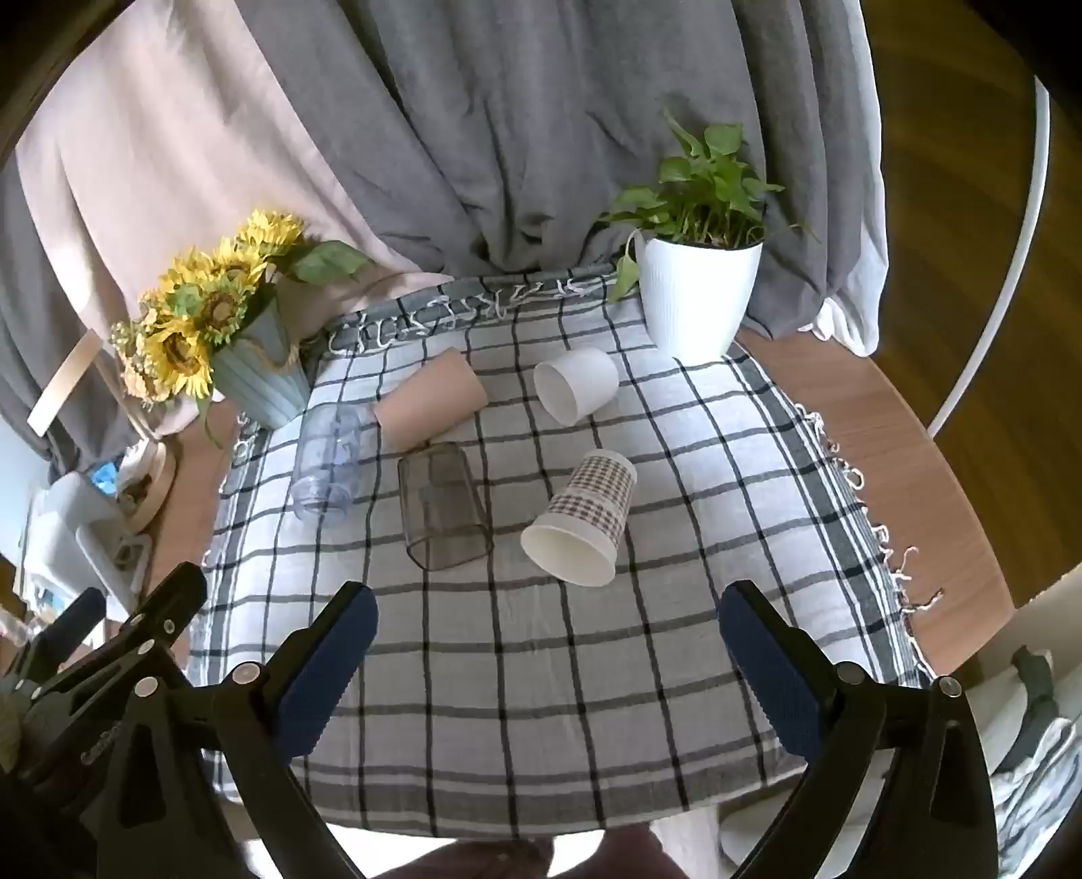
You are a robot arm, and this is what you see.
[request] Would a robot be mistaken if it reported that the pale pink plastic cup @ [433, 399] appears right of the green leafy plant in the camera image?
[reply] yes
[request] Which of the pale pink plastic cup @ [433, 399] or the green leafy plant would a right-to-left scan of the image pass over second?
[reply] the pale pink plastic cup
